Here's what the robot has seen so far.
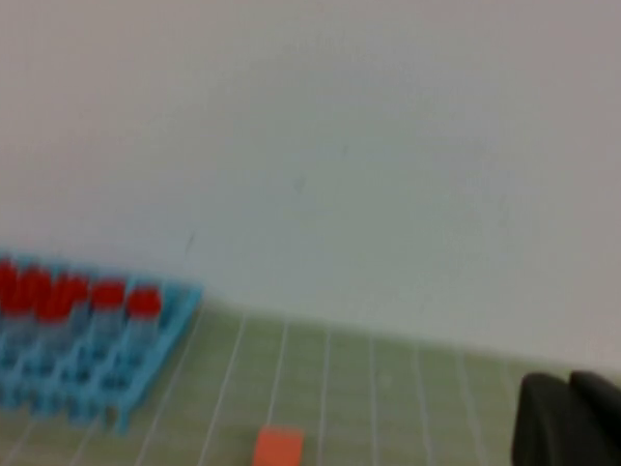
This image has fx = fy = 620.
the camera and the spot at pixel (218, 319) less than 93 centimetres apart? Yes.
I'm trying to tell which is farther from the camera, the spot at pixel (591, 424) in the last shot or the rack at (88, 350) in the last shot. Of the spot at pixel (591, 424) in the last shot and the rack at (88, 350) in the last shot, the more remote from the camera is the rack at (88, 350) in the last shot.
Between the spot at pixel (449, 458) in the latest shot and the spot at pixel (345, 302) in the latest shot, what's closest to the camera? Checking the spot at pixel (449, 458) in the latest shot against the spot at pixel (345, 302) in the latest shot, the one with less depth is the spot at pixel (449, 458) in the latest shot.
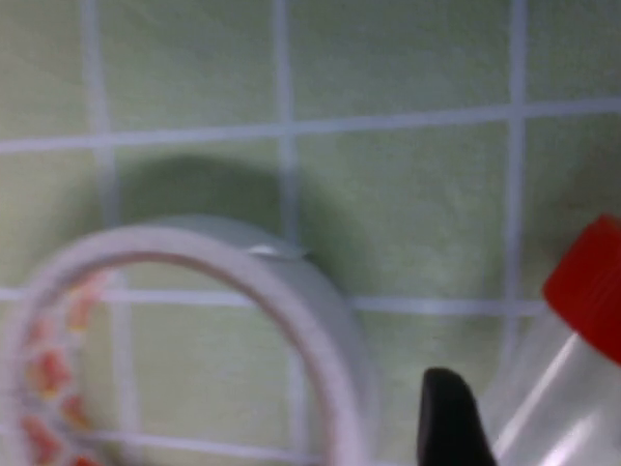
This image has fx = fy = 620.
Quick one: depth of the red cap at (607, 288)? In camera coordinates, the red cap at (607, 288) has a depth of 12.6 centimetres.
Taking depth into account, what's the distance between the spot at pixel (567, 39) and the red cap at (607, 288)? Taking depth into account, the spot at pixel (567, 39) and the red cap at (607, 288) are 5.7 centimetres apart.
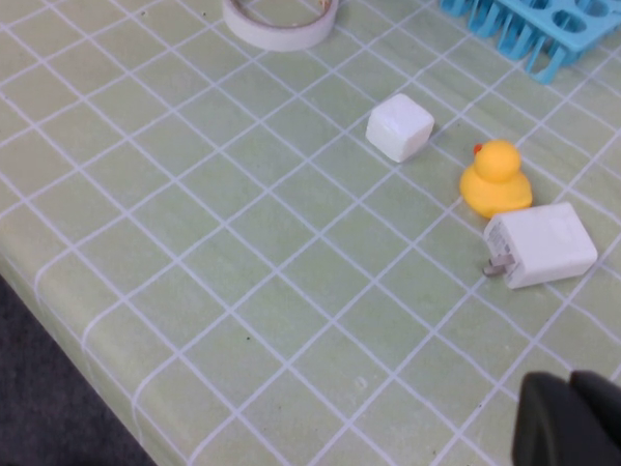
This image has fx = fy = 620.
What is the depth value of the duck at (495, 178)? In this image, the depth of the duck at (495, 178) is roughly 42.7 centimetres.
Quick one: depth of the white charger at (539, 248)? The distance from the camera to the white charger at (539, 248) is 39.9 centimetres.
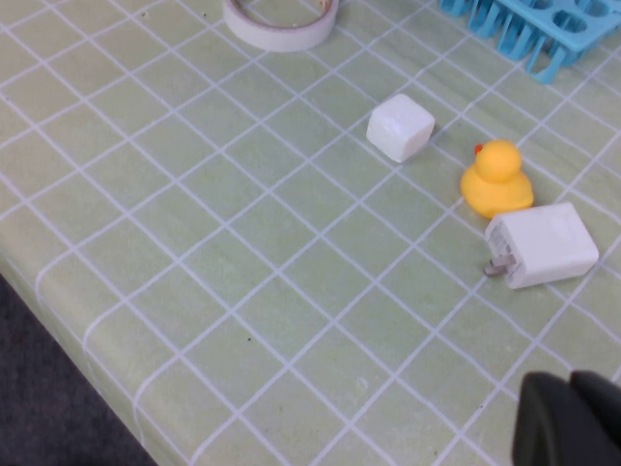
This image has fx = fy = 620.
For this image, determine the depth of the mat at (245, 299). The range from the camera to the mat at (245, 299) is 39.2 centimetres.
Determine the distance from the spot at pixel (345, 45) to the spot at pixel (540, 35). The distance separating the spot at pixel (345, 45) and the spot at pixel (540, 35) is roughly 15.6 centimetres.
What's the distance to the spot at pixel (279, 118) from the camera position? In this image, the depth of the spot at pixel (279, 118) is roughly 47.8 centimetres.
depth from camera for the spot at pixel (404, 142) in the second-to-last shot The depth of the spot at pixel (404, 142) in the second-to-last shot is 44.6 centimetres.
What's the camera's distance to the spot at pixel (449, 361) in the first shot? In camera coordinates, the spot at pixel (449, 361) in the first shot has a depth of 72.3 centimetres.
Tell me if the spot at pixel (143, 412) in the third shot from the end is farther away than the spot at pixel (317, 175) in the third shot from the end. Yes.
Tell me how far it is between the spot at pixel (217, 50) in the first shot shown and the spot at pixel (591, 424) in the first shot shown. The straight-line distance between the spot at pixel (217, 50) in the first shot shown and the spot at pixel (591, 424) in the first shot shown is 58.7 centimetres.
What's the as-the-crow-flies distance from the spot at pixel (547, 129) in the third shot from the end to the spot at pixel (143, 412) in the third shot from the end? Measured in 3D, the distance from the spot at pixel (547, 129) in the third shot from the end to the spot at pixel (143, 412) in the third shot from the end is 14.0 centimetres.
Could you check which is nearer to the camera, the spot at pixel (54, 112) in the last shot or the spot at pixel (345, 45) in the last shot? Measured from the camera, the closer of the spot at pixel (54, 112) in the last shot and the spot at pixel (345, 45) in the last shot is the spot at pixel (54, 112) in the last shot.
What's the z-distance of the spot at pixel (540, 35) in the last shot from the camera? The spot at pixel (540, 35) in the last shot has a depth from the camera of 51.1 centimetres.
